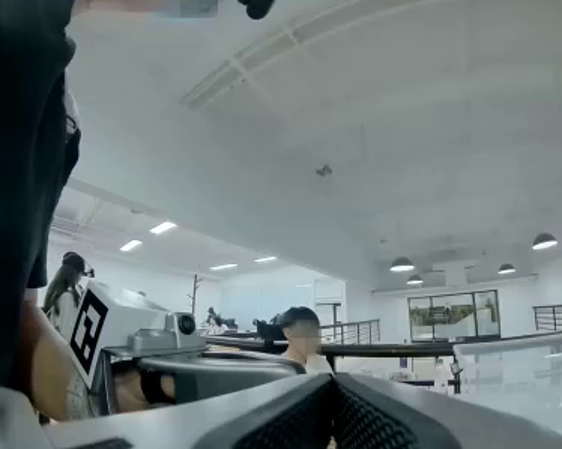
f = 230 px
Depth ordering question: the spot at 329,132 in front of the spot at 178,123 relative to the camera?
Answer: Nope.
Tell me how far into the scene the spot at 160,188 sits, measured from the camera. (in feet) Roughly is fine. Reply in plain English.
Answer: The range from the camera to the spot at 160,188 is 8 ft.
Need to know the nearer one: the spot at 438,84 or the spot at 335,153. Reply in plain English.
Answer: Comparing the spot at 438,84 with the spot at 335,153, the nearer to the camera is the spot at 438,84.
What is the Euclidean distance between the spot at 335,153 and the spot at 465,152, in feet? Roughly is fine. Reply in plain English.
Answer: The segment joining the spot at 335,153 and the spot at 465,152 has a length of 7 ft.
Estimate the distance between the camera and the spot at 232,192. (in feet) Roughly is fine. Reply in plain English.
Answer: Seen from the camera, the spot at 232,192 lies at a depth of 10 ft.
